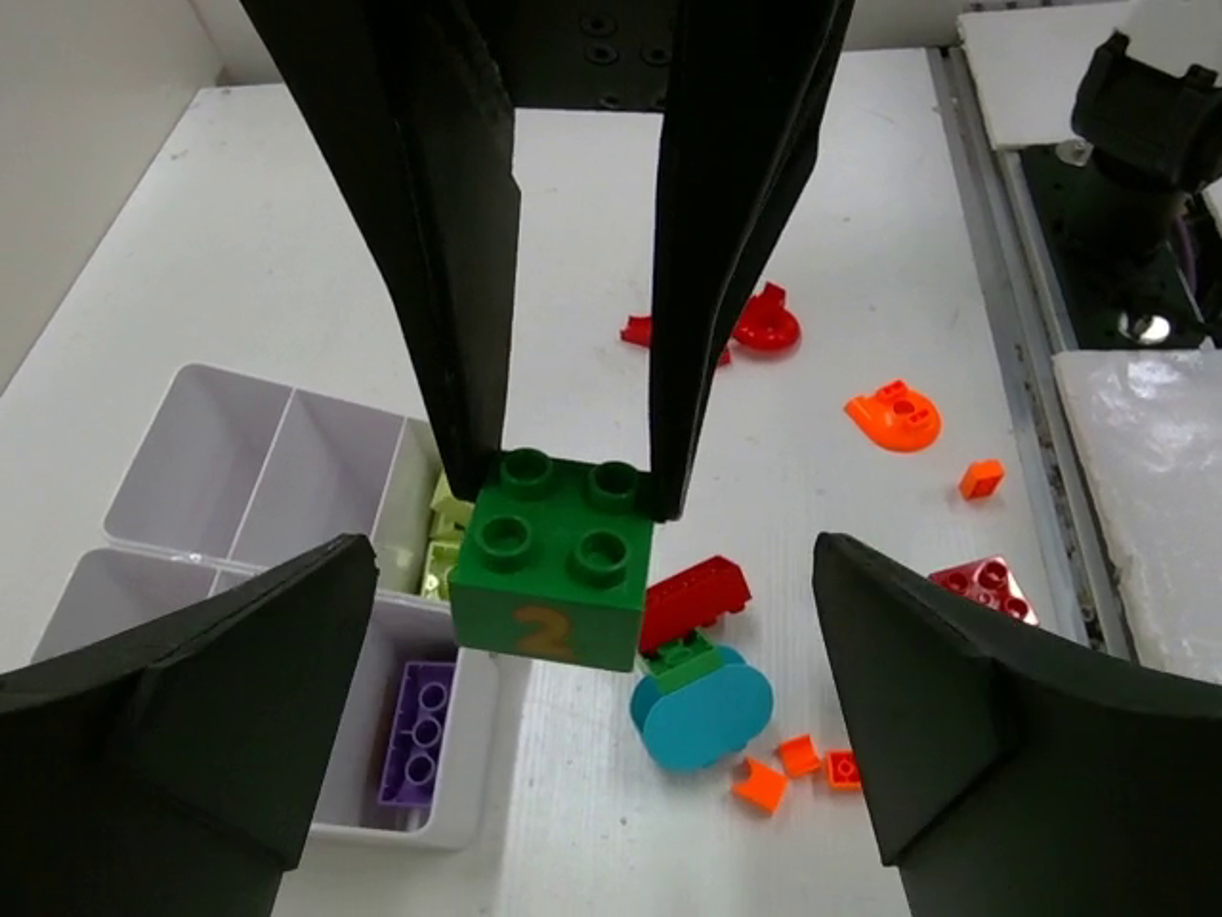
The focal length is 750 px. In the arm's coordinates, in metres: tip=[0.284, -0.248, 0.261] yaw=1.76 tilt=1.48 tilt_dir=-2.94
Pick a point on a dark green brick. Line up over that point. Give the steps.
Dark green brick: pixel (548, 577)
Going straight down, the gripper lands at: (587, 550)
Error right in the picture ≈ -0.002 m
Error up in the picture ≈ -0.018 m
Picture right, in the arm's axes = (cos(yaw), sin(yaw)) = (cos(1.76), sin(1.76)) = (-0.188, 0.982)
Picture up, in the arm's axes = (-sin(yaw), cos(yaw)) = (-0.982, -0.188)
Move = error right × picture right + error up × picture up = -0.002 × (-0.188, 0.982) + (-0.018) × (-0.982, -0.188) = (0.018, 0.001) m
New position = tip + move = (0.284, -0.248) + (0.018, 0.001) = (0.302, -0.247) m
Distance to move = √(0.018² + 0.001²) = 0.018 m
Already lined up (within 0.02 m)? 0.018 < 0.02, so yes
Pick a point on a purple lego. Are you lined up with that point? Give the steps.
Purple lego: pixel (409, 772)
Going straight down, the gripper lands at: (587, 550)
Error right in the picture ≈ -0.114 m
Error up in the picture ≈ 0.002 m
Picture right, in the arm's axes = (cos(yaw), sin(yaw)) = (cos(1.76), sin(1.76)) = (-0.188, 0.982)
Picture up, in the arm's axes = (-sin(yaw), cos(yaw)) = (-0.982, -0.188)
Move = error right × picture right + error up × picture up = -0.114 × (-0.188, 0.982) + 0.002 × (-0.982, -0.188) = (0.019, -0.112) m
New position = tip + move = (0.284, -0.248) + (0.019, -0.112) = (0.303, -0.360) m
Distance to move = √(0.019² + (-0.112)²) = 0.114 m
Lined up (within 0.02 m)? 0.114 ≥ 0.02, so no
